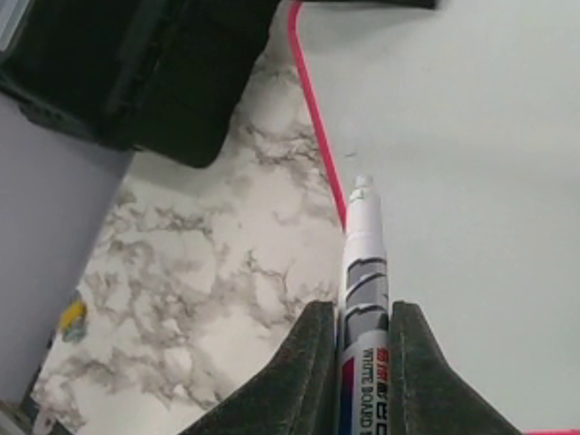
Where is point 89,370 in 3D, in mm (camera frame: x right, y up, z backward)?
(-191, -148, -770)

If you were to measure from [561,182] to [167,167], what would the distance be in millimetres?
502

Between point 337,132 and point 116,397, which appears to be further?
point 116,397

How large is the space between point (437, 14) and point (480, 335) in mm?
181

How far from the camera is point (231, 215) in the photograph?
69.6cm

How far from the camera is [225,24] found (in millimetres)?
704

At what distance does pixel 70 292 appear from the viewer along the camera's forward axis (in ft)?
2.952

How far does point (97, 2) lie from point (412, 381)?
0.595m

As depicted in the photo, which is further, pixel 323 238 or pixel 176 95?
pixel 176 95

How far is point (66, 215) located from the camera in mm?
877

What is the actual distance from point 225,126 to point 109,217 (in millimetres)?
189

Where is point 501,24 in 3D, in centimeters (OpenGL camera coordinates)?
(10.7, 9.8, -37.4)

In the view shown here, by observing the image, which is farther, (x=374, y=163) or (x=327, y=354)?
(x=374, y=163)

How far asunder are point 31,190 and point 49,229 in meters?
0.047

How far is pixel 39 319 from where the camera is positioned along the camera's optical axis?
0.885m

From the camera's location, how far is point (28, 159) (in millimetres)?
839

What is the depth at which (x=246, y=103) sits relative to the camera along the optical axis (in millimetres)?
738

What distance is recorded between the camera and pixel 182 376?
66.9 centimetres

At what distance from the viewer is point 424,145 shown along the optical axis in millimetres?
421

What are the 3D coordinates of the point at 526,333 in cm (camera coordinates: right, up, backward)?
(13.0, -6.4, -40.5)

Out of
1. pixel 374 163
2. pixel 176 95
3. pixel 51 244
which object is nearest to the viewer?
pixel 374 163

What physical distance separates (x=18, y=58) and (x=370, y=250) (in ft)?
1.744

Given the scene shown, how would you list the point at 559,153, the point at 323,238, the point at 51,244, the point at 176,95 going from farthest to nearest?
the point at 51,244 > the point at 176,95 > the point at 323,238 > the point at 559,153
